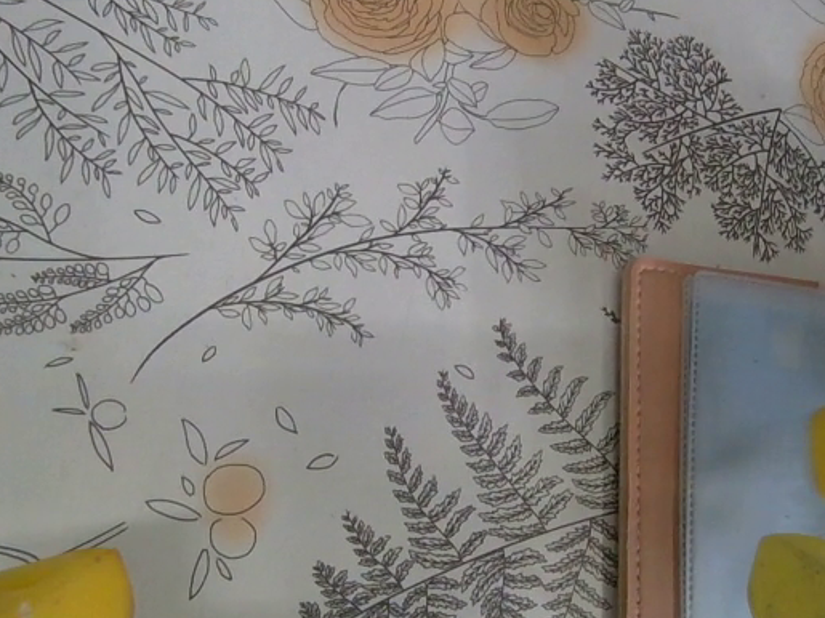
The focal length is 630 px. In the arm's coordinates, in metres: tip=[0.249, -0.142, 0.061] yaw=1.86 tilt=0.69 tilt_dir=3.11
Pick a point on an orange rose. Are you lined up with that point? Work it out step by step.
Orange rose: at (383, 8)
Going straight down, the gripper lands at: (384, 540)
Offset right in the image: about -0.001 m
Offset up in the image: about 0.132 m
Image right, in the arm's axes = (cos(yaw), sin(yaw)) = (cos(1.86), sin(1.86)) = (-0.285, 0.958)
Image up, in the arm's axes = (-sin(yaw), cos(yaw)) = (-0.958, -0.285)
Move = offset right * image right + offset up * image up = -0.001 * (-0.285, 0.958) + 0.132 * (-0.958, -0.285) = (-0.126, -0.039) m
New position = tip + move = (0.249, -0.142) + (-0.126, -0.039) = (0.123, -0.181) m
Length of the move = sqrt((-0.126)^2 + (-0.039)^2) = 0.132 m
Lined up (within 0.02 m)? 0.132 >= 0.02, so no
